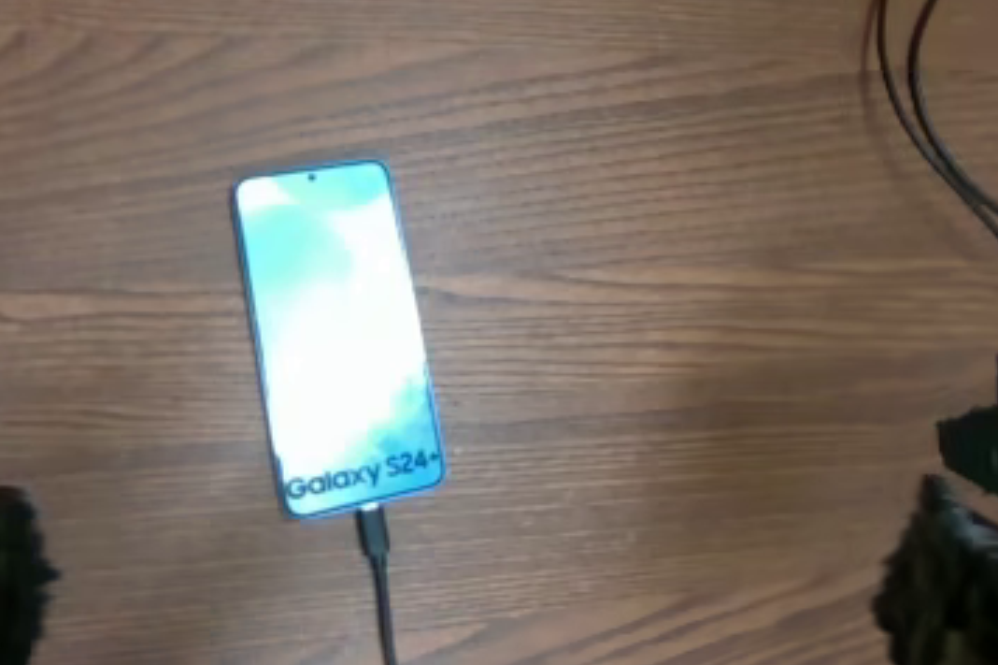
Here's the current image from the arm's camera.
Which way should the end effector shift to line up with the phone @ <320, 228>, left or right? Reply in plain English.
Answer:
Relative to the end effector, the phone @ <320, 228> falls on the left.
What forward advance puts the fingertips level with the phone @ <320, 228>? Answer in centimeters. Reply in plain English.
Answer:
Counting only the direction the gripper points, the phone @ <320, 228> is ahead of the jaw tips by 31.3 cm.
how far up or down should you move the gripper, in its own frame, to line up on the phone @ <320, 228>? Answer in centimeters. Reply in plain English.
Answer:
The gripper's vertical error to the phone @ <320, 228>, expressed in its own frame, is 12.2 cm down.
